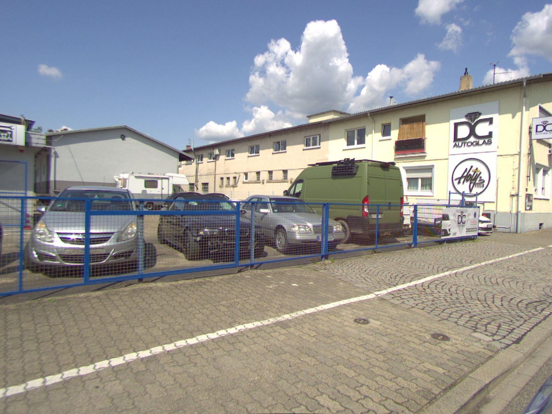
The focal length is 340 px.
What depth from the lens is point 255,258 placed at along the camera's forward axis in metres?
7.87

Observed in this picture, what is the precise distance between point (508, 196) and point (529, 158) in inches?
78.5

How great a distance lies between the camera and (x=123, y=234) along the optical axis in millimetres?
5985

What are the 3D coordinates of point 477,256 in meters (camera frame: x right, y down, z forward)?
(5.26, 1.25, 8.74)

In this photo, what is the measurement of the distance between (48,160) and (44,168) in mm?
1418

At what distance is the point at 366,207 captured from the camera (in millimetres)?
10059

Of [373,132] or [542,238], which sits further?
[373,132]

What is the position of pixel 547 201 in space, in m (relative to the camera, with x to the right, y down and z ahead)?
(15.07, -0.30, 18.42)

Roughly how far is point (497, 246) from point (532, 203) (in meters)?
7.85

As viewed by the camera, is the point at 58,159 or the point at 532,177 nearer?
the point at 532,177

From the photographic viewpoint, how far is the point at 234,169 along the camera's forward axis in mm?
37462

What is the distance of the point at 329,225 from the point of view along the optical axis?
25.2ft

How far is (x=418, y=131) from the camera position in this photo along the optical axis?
802 inches

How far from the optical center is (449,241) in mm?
11684

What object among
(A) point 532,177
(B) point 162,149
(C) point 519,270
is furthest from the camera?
(B) point 162,149

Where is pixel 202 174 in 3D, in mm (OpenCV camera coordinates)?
(-9169, -3992, 43224)

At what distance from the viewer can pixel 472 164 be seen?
18.1 m

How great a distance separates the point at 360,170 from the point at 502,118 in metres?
11.7

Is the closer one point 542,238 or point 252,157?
point 542,238

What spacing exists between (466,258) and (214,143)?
3439 centimetres

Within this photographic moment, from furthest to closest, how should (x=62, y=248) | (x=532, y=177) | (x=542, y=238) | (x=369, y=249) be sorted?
(x=532, y=177) → (x=542, y=238) → (x=369, y=249) → (x=62, y=248)

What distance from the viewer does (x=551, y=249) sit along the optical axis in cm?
1065

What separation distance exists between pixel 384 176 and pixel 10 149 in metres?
12.2
